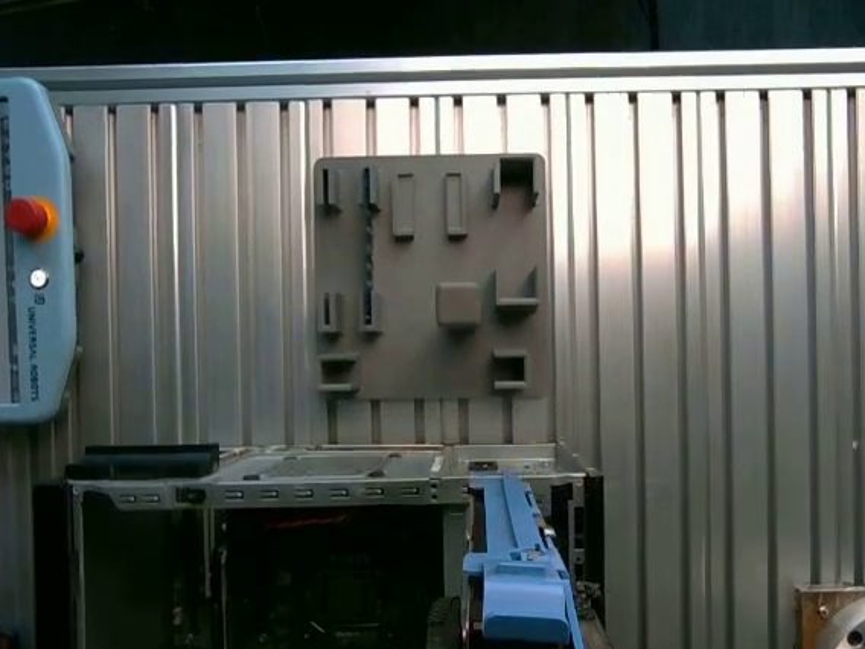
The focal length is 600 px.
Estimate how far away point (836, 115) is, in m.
0.539
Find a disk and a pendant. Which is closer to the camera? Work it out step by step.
Disk: at (512, 579), depth ≈ 13.4 cm
Pendant: at (25, 258), depth ≈ 50.2 cm
Compare the depths: 13.4 < 50.2
Answer: disk
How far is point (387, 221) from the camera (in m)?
0.532
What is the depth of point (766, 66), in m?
0.539
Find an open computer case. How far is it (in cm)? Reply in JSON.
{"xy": [291, 473], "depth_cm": 40.2}
